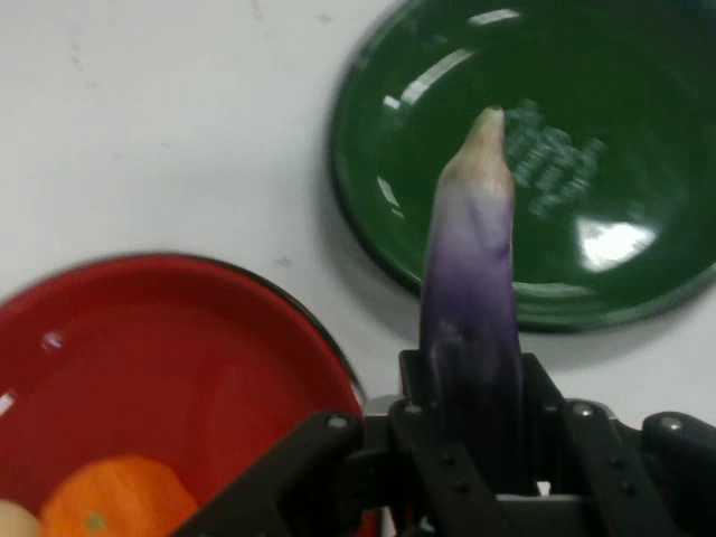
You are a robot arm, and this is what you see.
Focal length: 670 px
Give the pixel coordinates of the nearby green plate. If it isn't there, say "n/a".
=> [627, 280]
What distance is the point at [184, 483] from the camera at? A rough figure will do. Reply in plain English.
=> Estimated at 321 millimeters.
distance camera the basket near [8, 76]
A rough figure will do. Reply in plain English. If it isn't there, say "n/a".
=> n/a
